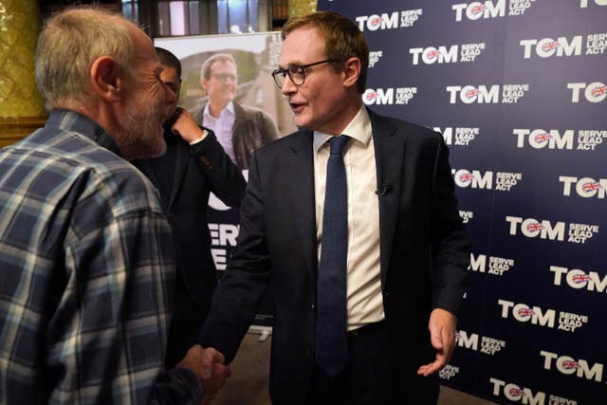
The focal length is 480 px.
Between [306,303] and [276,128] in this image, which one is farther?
[276,128]

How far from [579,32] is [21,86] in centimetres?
463

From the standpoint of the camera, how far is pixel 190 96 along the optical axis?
3281mm

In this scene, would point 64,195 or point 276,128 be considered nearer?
point 64,195

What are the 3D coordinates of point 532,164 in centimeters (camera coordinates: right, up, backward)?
(112, 19, -234)

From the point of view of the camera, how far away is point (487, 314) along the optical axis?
8.38ft

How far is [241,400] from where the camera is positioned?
2.67 m

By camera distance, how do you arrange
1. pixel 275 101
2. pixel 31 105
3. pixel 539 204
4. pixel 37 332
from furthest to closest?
pixel 31 105, pixel 275 101, pixel 539 204, pixel 37 332

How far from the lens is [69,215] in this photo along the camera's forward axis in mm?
749

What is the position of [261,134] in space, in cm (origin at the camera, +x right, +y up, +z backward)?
(-28, 46, -322)

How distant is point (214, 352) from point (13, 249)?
1.96 feet

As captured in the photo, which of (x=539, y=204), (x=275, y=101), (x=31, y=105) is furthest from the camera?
(x=31, y=105)

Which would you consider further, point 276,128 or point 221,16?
point 221,16

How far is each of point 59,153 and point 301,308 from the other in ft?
2.83

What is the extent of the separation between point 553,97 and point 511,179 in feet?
1.41

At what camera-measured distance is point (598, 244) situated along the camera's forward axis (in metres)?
2.21

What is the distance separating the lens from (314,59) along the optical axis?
4.93ft

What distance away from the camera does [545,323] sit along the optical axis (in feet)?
7.82

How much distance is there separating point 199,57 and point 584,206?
8.12 feet

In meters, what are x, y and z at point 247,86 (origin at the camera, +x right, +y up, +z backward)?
(-0.38, 0.78, -3.23)

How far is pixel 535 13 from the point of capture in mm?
2230

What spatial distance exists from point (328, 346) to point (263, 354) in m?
1.97

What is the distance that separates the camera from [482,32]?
2373 millimetres
